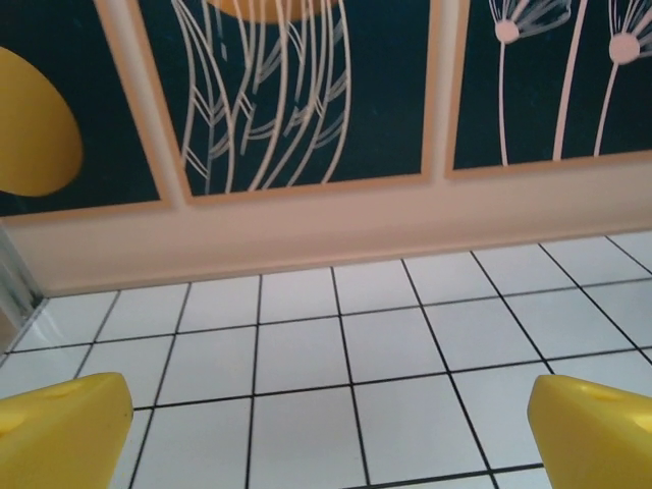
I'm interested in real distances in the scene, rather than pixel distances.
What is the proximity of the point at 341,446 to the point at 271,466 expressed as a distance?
6.3 cm

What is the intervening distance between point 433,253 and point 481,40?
27.5 centimetres

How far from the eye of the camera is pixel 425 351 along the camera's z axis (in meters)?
0.432

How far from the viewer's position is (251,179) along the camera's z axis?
1.736 ft

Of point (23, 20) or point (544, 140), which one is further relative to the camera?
point (544, 140)

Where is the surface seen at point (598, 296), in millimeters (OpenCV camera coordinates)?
(330, 60, 480)

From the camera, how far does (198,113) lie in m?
0.478

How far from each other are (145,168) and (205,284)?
0.172 meters

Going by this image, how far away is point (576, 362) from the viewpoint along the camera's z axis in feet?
1.332

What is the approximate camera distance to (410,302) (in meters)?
0.499

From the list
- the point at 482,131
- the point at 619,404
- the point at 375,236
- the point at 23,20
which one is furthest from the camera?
the point at 375,236

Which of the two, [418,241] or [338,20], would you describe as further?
[418,241]

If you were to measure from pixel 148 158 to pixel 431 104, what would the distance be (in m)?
0.358

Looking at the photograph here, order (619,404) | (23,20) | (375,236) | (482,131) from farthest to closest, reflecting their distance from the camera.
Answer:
(375,236) → (482,131) → (23,20) → (619,404)

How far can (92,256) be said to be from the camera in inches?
22.65

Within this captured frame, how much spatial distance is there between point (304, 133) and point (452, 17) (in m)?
0.210

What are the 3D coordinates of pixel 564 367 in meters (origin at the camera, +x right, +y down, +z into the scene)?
(0.243, 0.121, 0.403)

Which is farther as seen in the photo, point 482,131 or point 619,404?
point 482,131

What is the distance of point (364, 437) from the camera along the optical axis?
35.8cm

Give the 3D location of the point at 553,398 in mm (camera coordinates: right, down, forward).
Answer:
(48, 32, 84)

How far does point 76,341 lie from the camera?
19.12 inches

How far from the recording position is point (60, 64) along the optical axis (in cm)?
43.9

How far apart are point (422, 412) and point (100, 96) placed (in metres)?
0.486
